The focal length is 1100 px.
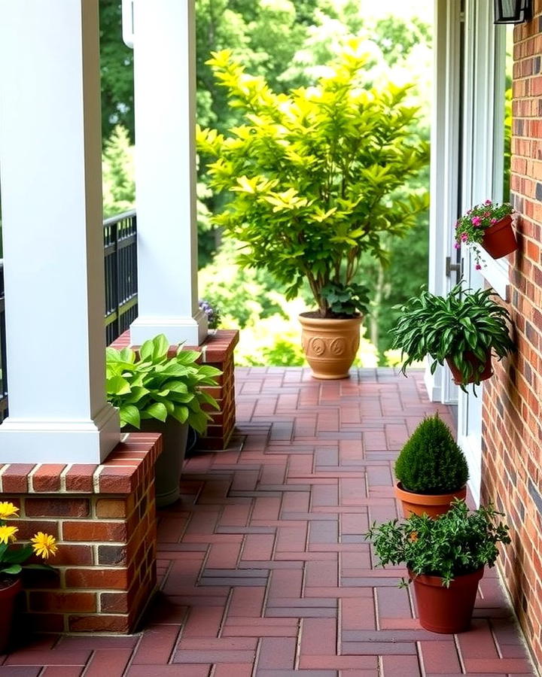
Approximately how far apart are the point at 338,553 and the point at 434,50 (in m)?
3.75

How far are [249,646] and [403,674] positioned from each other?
0.51 meters

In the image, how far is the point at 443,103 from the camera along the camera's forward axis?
6824 mm

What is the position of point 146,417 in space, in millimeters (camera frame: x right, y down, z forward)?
(-533, 336, 4688)

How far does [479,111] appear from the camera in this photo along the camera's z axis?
5.47 metres

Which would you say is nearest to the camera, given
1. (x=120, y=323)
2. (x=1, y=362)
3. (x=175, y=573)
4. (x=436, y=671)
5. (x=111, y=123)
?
(x=436, y=671)

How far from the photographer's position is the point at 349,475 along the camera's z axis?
5.39 m

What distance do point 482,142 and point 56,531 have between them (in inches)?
118

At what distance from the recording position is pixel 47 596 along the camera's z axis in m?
3.52

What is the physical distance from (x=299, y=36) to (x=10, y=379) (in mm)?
12904

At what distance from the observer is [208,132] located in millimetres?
7965

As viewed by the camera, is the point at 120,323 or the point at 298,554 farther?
the point at 120,323

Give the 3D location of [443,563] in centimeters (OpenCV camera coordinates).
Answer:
(54, 71, 345)

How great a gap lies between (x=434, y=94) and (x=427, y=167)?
9.18 metres

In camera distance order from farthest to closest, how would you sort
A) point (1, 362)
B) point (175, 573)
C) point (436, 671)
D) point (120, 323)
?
point (120, 323) > point (1, 362) > point (175, 573) > point (436, 671)

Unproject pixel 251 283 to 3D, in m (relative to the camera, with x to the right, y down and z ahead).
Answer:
(-0.26, -0.74, 14.92)

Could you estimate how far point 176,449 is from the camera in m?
4.96

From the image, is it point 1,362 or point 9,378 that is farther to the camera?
point 1,362

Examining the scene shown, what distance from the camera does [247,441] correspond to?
6059mm

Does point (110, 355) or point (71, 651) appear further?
point (110, 355)

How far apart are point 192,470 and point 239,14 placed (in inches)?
440

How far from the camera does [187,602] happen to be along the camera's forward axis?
386cm

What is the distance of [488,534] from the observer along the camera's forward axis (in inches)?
140
